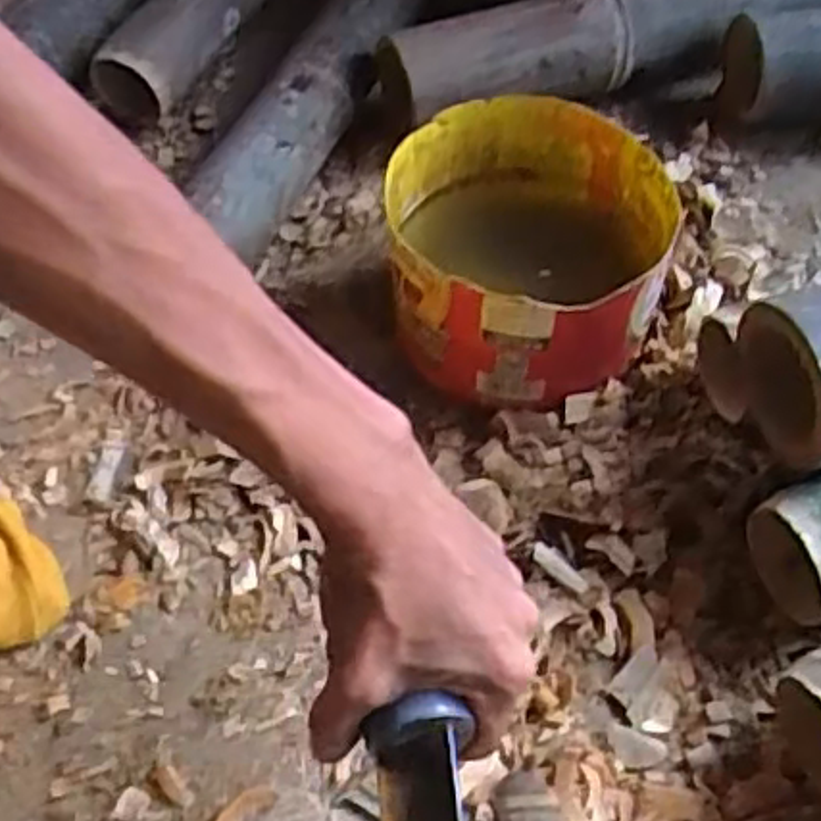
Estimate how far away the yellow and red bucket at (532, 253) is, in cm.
60.0
